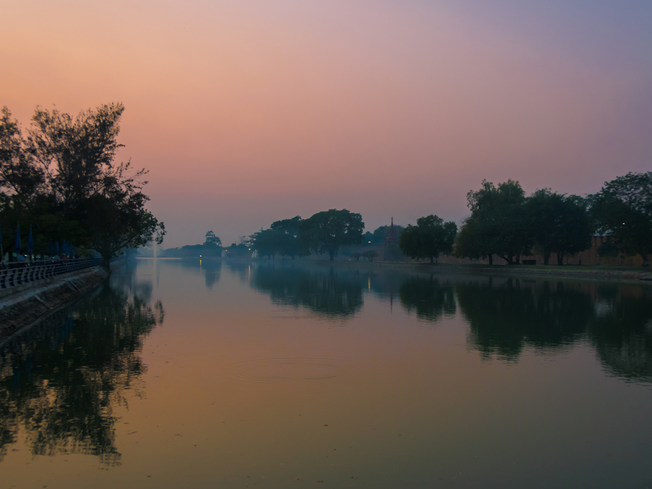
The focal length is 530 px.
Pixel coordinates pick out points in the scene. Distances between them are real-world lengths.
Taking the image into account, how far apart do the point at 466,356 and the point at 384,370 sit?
2.84 m

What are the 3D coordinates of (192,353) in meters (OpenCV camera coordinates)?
(-3.70, 3.04, 15.04)

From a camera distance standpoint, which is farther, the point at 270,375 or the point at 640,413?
the point at 270,375

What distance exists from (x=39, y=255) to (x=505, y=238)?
56.9 m

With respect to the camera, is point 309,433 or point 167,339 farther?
point 167,339

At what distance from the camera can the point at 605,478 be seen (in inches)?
258

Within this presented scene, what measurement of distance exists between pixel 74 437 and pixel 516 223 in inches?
2802

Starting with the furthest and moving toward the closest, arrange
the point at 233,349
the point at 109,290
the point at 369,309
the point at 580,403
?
the point at 109,290 → the point at 369,309 → the point at 233,349 → the point at 580,403

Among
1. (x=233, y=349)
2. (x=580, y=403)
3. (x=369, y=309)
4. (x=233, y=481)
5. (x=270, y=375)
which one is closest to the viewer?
(x=233, y=481)

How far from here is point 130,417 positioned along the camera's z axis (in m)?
9.30

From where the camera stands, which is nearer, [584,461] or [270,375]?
[584,461]

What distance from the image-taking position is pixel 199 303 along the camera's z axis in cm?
3114

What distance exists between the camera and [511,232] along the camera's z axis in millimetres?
72888

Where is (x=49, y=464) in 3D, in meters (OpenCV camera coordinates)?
(-3.68, 2.94, 7.31)

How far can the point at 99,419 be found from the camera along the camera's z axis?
9.24m

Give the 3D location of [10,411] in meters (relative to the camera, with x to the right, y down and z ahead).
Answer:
(-5.56, 2.95, 9.70)

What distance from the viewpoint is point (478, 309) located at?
26023 millimetres

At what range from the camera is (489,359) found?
1383 cm

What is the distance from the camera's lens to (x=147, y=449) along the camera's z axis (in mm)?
7781

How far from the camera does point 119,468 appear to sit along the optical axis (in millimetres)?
7140

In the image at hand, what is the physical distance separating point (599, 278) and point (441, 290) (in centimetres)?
2610

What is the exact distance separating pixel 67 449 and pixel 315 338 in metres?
10.1

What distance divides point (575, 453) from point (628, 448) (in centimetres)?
87
